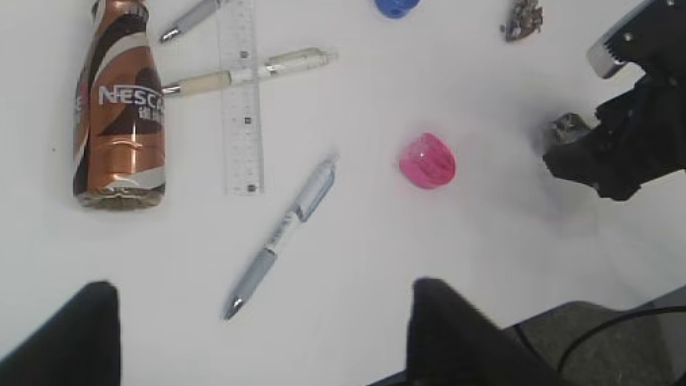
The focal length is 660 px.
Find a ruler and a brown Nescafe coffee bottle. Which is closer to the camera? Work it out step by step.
Ruler: pixel (236, 18), depth ≈ 50.4 cm
Brown Nescafe coffee bottle: pixel (119, 141), depth ≈ 40.1 cm
Depths: 40.1 < 50.4
Closer: brown Nescafe coffee bottle
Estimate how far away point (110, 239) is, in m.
0.440
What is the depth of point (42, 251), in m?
0.426
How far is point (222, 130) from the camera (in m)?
0.482
